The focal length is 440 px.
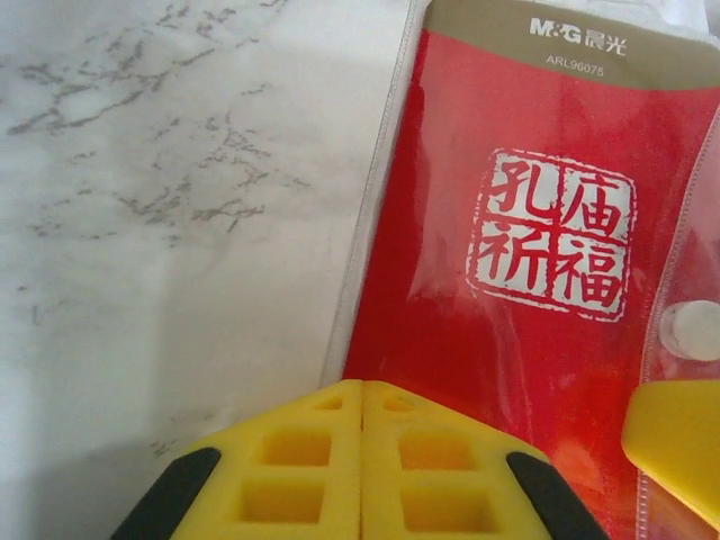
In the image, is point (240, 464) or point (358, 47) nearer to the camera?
point (240, 464)

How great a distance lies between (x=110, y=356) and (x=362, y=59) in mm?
84

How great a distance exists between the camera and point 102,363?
0.07 meters

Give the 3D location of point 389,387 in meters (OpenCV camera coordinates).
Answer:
(0.006, 0.023, 0.086)

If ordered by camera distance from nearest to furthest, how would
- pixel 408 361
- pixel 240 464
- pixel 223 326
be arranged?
pixel 240 464 < pixel 223 326 < pixel 408 361

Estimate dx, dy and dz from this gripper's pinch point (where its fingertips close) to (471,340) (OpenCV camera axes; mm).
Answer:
(26, -12, 10)

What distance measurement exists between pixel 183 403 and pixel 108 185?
0.129ft

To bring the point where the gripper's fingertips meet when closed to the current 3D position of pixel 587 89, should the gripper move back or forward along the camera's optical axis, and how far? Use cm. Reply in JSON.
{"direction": "forward", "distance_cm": 3.0}

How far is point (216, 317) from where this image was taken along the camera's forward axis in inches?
3.21

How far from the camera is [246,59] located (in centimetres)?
8.7

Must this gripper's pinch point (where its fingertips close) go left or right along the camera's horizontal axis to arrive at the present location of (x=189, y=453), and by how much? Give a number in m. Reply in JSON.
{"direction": "left", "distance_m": 0.025}

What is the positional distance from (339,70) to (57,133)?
0.06 metres

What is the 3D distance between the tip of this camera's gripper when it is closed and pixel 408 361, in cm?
1.5

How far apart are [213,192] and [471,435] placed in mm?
62

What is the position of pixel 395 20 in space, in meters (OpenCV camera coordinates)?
(0.009, -0.063, 0.112)

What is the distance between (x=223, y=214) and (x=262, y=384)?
34 millimetres

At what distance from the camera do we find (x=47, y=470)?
2.57 inches

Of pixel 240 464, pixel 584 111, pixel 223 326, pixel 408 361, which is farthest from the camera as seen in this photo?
pixel 584 111

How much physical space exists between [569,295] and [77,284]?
105mm

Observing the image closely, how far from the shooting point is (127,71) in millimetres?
74

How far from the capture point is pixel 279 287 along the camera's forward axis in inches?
3.52

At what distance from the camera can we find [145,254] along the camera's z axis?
7.5 centimetres

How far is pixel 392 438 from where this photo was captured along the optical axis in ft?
0.22

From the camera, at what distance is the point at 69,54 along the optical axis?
0.07 meters

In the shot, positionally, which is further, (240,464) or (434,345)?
(434,345)

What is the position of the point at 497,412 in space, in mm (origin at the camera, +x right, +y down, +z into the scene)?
(32, 34, 102)

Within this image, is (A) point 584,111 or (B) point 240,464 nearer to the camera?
(B) point 240,464
